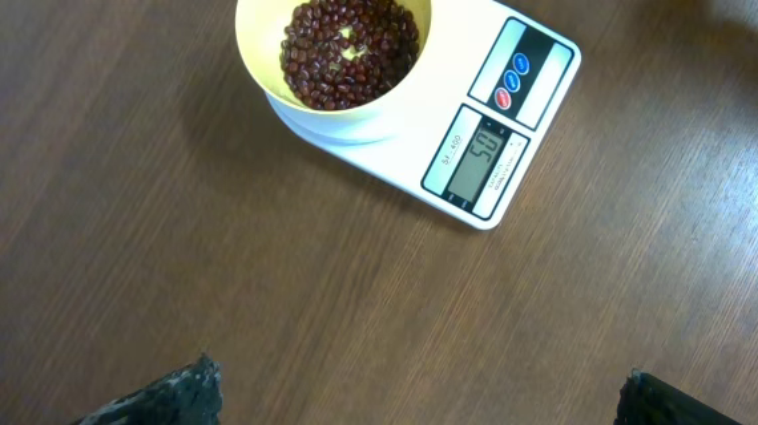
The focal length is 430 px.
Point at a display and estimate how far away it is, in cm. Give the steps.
Pixel: (476, 161)
Endpoints: (460, 196), (491, 133)
Apparent size = sqrt((491 - 460)^2 + (196 - 133)^2) = 70 px
Physical size: about 5.1 cm
Depth = focal length * physical size / apparent size = 430 * 5.1 / 70 = 31.3 cm
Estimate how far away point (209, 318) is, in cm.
32.8
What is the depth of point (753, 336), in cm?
30.1
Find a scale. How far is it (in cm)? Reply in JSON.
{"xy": [450, 146], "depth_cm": 30.5}
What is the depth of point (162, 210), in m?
0.34
